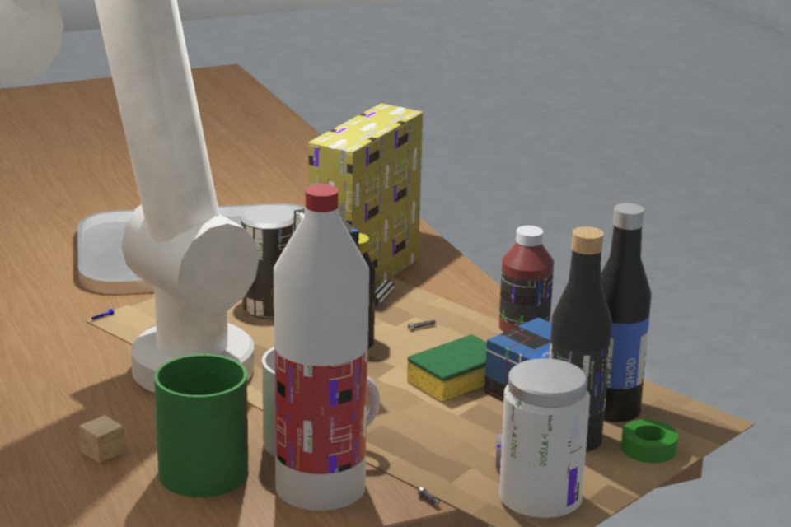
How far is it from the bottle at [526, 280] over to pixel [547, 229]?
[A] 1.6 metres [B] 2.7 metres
B

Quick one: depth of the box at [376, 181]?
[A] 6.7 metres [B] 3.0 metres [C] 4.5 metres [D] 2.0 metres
D

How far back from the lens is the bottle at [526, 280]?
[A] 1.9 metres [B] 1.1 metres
A

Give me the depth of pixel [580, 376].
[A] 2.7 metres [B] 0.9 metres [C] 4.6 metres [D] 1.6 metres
D

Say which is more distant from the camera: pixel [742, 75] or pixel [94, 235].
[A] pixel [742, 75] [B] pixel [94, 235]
A

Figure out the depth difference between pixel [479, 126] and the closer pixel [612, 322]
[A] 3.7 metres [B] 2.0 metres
A

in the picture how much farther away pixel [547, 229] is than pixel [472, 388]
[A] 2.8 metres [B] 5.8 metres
A

